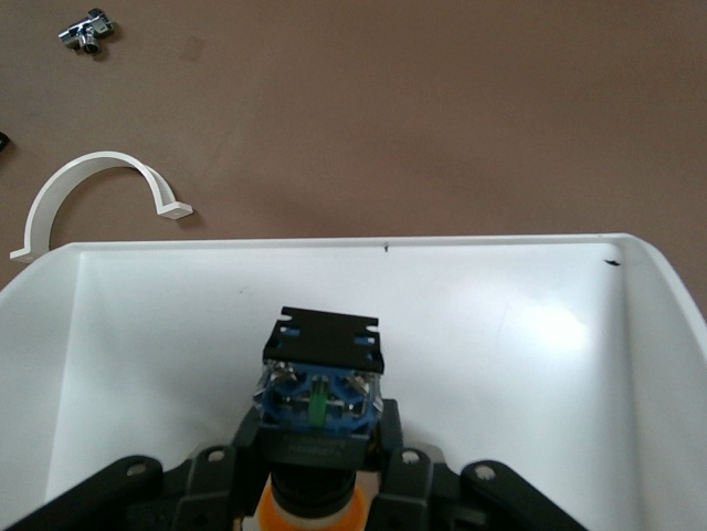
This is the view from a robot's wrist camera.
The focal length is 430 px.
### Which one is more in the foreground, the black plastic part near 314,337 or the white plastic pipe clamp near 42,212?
The black plastic part.

